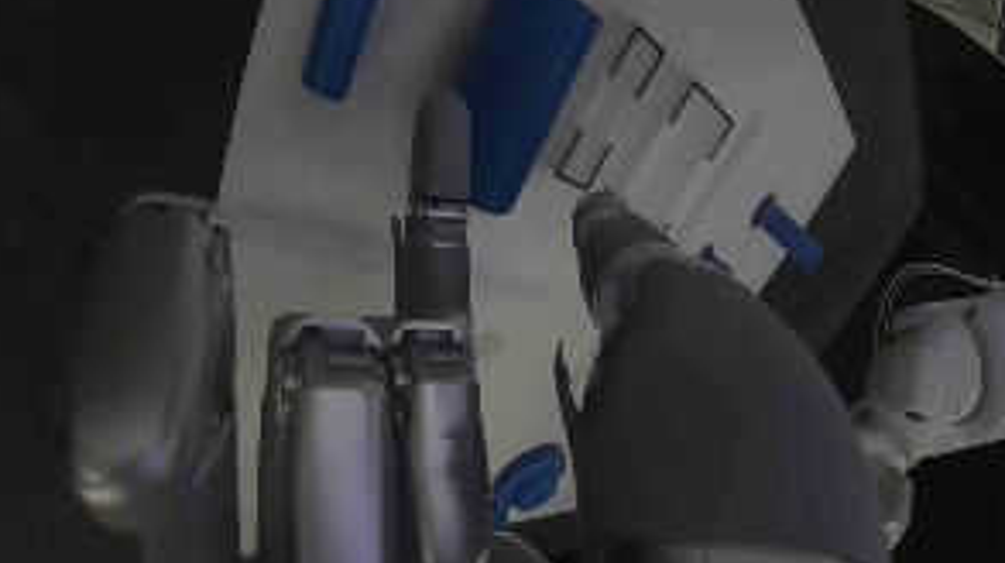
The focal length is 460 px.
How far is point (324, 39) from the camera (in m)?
0.116
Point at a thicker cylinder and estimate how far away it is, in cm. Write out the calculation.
Position in the image: (529, 66)
Endpoints: (460, 63), (557, 108)
Span in the image = √((557 − 460)² + (108 − 63)²) = 107 px
Physical span ≈ 3.1 cm
Distance from the camera = focal length × physical span / span in the image = 460 × 3.1 / 107 = 13.3 cm
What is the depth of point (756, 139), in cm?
23.1
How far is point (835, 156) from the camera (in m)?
0.286
